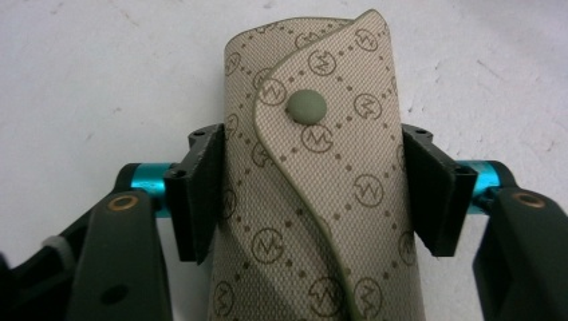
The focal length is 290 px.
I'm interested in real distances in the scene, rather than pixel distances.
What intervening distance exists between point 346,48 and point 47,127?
0.374 ft

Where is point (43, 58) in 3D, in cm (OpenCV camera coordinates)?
(-10.1, -4.3, 12.1)

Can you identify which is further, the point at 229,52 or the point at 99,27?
the point at 99,27

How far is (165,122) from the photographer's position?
4.47 inches

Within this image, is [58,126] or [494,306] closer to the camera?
[494,306]

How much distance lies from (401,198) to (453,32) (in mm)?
101

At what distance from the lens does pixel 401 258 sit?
0.074 m

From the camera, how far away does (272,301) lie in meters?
0.068

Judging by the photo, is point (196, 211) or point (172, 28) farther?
point (172, 28)

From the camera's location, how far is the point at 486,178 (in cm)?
7.7

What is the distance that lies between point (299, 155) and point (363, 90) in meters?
0.029

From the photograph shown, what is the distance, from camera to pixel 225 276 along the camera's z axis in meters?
0.074

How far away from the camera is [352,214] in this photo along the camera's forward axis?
7.3 centimetres

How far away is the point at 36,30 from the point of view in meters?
0.126

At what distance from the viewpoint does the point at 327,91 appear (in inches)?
3.22

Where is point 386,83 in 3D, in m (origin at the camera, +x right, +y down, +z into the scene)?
(0.031, -0.023, 0.088)

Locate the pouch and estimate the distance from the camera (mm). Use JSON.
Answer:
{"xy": [315, 194], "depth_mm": 72}
